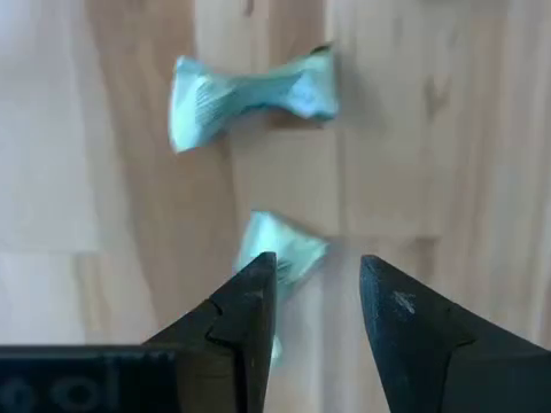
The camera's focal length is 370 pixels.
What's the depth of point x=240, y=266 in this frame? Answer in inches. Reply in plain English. Looking through the camera, point x=240, y=266 is about 5.7in away.
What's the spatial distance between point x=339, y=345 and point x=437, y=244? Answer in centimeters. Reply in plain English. Straight-line distance, point x=339, y=345 to point x=437, y=244: 5.6cm.
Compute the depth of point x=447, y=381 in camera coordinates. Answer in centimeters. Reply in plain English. The z-distance from the camera to point x=447, y=381 is 6.0cm.
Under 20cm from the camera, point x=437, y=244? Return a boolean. true
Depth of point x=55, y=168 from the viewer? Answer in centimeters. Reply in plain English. Along the camera's viewing axis, point x=55, y=168 is 14.3cm out.
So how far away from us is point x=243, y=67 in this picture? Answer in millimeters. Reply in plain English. The camera sees point x=243, y=67 at a depth of 129mm.
